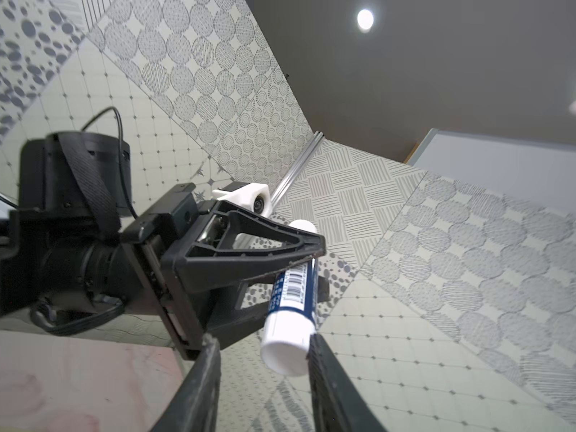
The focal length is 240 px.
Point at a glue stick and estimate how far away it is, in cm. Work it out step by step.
Position in the image: (291, 320)
Edges: (268, 310), (316, 320)
Apparent span = sqrt((316 - 268)**2 + (320 - 310)**2) = 49 px
Actual span ~ 2.2 cm
Depth = focal length * actual span / apparent span = 240 * 2.2 / 49 = 10.8 cm
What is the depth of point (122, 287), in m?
0.150
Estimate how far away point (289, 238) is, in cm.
14.6
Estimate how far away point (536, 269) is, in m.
0.480
